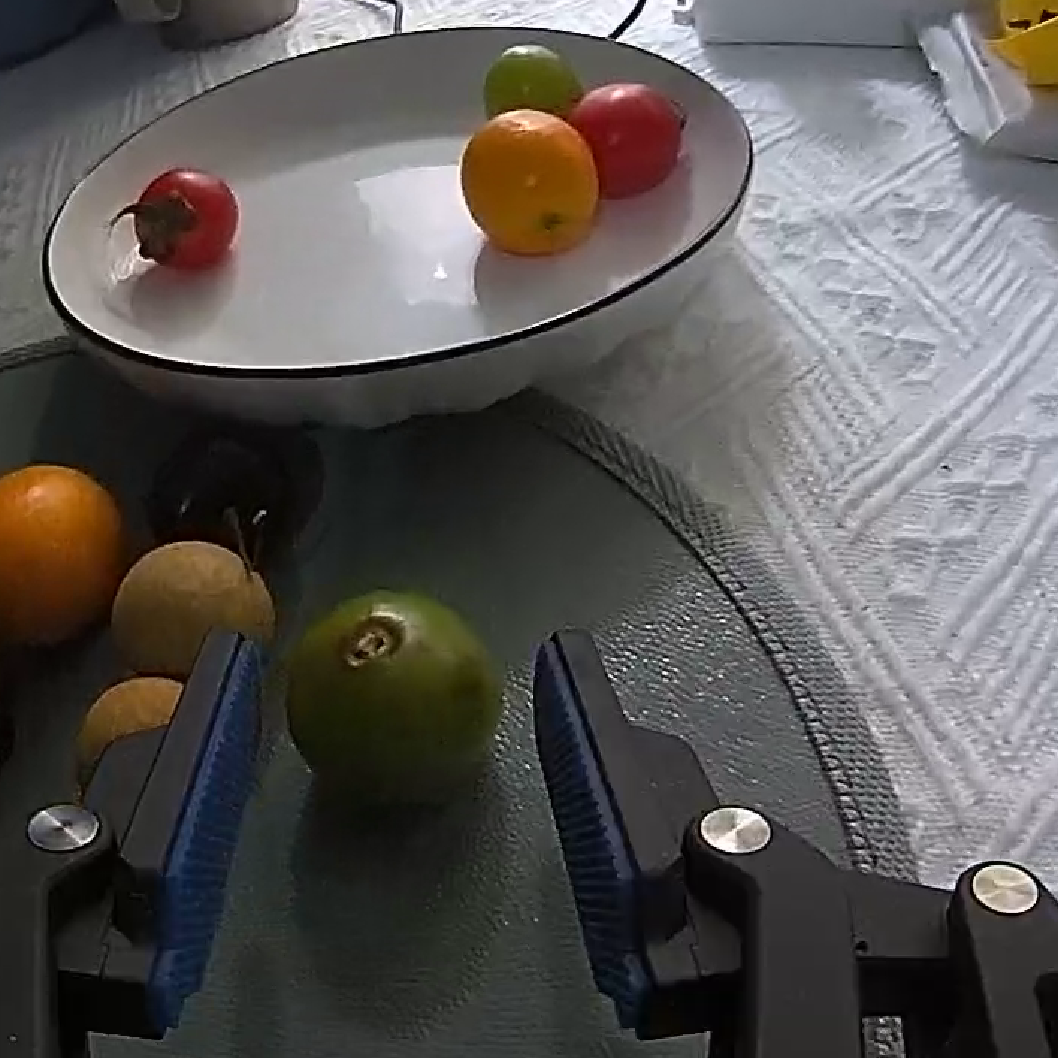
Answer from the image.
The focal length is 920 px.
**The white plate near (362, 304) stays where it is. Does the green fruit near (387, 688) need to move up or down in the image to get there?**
up

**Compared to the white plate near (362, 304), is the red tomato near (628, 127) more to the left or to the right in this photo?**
right

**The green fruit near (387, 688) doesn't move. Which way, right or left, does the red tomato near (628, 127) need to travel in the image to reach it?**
left

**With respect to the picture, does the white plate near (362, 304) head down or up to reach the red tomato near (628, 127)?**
up

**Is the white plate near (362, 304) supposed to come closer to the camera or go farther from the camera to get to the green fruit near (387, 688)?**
closer

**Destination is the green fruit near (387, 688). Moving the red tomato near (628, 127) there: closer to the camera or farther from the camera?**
closer

